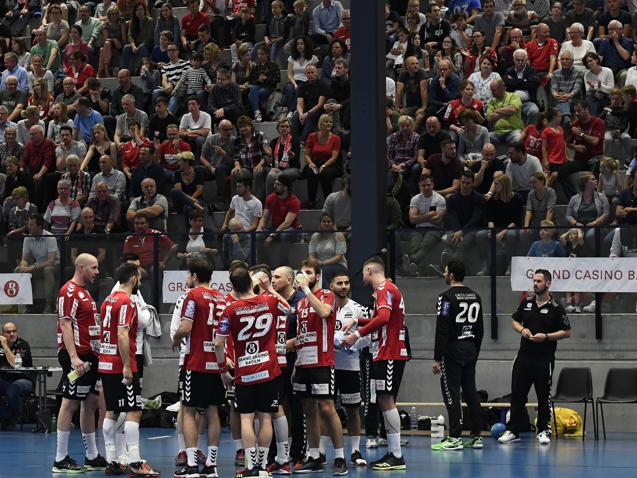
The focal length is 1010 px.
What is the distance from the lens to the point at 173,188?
18.6 m

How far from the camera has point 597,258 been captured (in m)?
15.0

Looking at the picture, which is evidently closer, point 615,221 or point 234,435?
point 234,435

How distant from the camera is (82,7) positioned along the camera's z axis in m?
23.8

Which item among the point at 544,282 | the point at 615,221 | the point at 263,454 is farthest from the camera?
the point at 615,221

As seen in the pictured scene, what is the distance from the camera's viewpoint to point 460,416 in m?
12.8

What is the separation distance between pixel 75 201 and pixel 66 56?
5.83 meters

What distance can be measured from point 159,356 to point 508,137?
23.7 feet

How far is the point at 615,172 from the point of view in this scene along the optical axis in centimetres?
1640

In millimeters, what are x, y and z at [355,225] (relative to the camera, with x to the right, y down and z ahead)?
(526, -193, 14481)

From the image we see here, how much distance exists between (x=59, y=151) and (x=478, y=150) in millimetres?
8182

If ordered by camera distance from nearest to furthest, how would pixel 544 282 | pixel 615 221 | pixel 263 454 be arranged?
pixel 263 454, pixel 544 282, pixel 615 221

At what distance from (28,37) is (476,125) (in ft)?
42.8

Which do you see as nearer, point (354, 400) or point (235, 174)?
point (354, 400)

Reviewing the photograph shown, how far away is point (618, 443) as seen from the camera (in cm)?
1350

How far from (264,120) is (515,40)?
17.0 ft

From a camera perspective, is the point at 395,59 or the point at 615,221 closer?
the point at 615,221

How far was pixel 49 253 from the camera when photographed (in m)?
17.4

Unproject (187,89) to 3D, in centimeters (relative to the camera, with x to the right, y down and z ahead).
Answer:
(-268, -306, 2077)

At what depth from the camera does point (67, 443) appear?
1199 centimetres

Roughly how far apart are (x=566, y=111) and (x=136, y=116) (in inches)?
330

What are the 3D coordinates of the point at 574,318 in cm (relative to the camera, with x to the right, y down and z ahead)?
(382, 119, 1523)

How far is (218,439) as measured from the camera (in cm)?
1075
